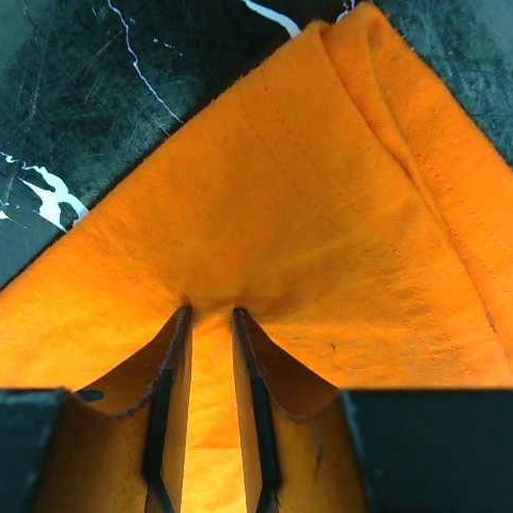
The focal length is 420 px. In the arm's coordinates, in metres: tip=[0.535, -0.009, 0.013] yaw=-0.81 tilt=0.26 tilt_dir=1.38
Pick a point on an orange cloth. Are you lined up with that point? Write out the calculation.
Orange cloth: at (320, 202)
Where the gripper would land: (210, 315)
Gap right in the picture ~ 0.031 m
Gap up in the picture ~ 0.051 m
Picture right, in the arm's axes = (cos(yaw), sin(yaw)) = (cos(-0.81), sin(-0.81)) = (0.689, -0.724)
Picture up, in the arm's axes = (-sin(yaw), cos(yaw)) = (0.724, 0.689)
Move = gap right * picture right + gap up * picture up = 0.031 * (0.689, -0.724) + 0.051 * (0.724, 0.689) = (0.058, 0.013) m
Goal = tip + move = (0.535, -0.009) + (0.058, 0.013) = (0.593, 0.004) m
Distance to move = sqrt(0.058**2 + 0.013**2) = 0.059 m
Lined up (within 0.02 m)? 0.059 >= 0.02, so no
